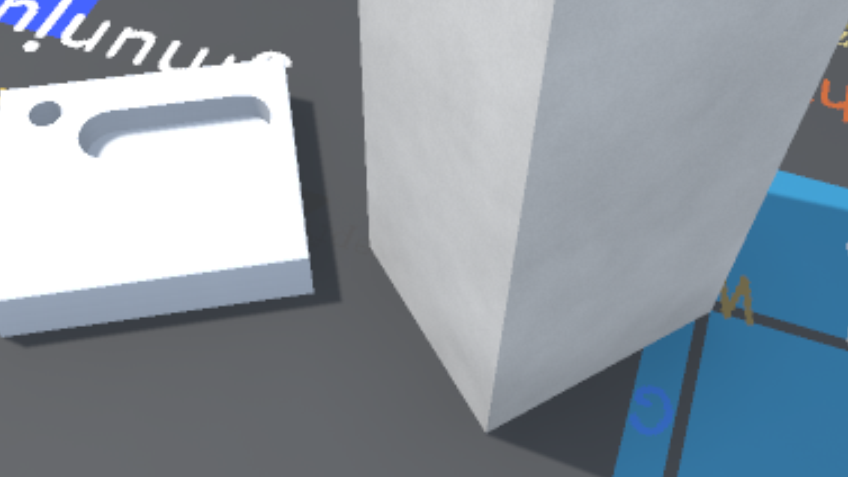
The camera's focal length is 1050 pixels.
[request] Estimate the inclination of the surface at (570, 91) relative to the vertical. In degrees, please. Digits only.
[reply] 0
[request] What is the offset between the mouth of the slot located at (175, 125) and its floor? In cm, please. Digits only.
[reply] 1
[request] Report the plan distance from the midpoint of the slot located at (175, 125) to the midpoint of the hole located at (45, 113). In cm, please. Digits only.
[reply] 4
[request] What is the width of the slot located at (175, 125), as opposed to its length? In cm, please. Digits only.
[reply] 2
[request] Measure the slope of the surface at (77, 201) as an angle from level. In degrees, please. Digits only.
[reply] 0
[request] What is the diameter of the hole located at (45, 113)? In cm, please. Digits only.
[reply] 1
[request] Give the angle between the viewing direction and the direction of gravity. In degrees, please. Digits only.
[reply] 33
